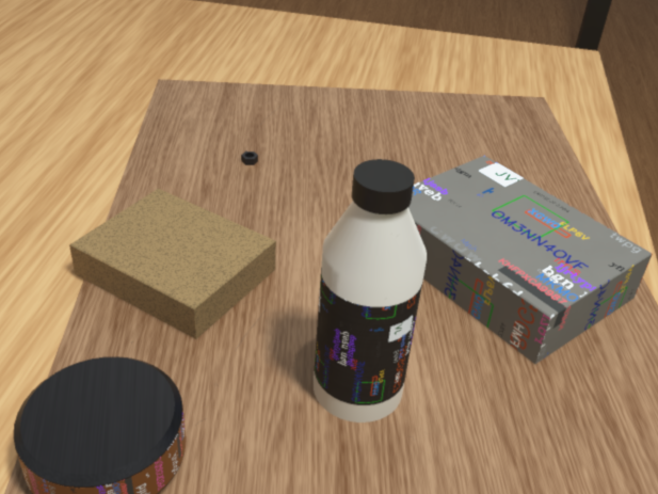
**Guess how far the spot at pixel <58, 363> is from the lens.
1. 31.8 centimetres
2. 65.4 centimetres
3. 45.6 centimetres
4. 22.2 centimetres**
3

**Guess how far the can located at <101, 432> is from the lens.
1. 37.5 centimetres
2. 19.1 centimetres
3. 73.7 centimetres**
1

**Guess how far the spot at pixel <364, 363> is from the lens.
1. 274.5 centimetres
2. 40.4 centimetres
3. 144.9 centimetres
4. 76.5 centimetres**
2

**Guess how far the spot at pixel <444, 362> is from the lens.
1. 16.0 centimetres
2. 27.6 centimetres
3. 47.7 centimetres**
3

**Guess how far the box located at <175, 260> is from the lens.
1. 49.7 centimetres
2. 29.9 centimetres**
1

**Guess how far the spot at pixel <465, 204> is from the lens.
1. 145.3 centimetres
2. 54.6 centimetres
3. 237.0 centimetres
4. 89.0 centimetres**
2

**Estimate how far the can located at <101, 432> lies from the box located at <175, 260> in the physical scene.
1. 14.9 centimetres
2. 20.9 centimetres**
1

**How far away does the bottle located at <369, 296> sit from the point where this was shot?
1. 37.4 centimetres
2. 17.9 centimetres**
1

